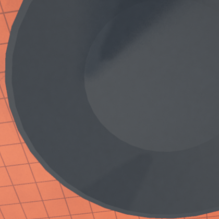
Estimate the distance from the camera to the surface at (167, 33). No need to be exact.
roughly 0.16 m
If I'm looking through this camera, how far away is the surface at (53, 98)? No need to be exact.
roughly 0.18 m
For this photo, is the surface at (47, 159) or the surface at (81, 205) closer to the camera?
the surface at (47, 159)
Q: distance between the plate at pixel (169, 89) and the surface at (13, 135)? No need to be exact.
roughly 0.09 m
What's the camera's distance to the plate at pixel (169, 89)? No need to be exact.
roughly 0.18 m
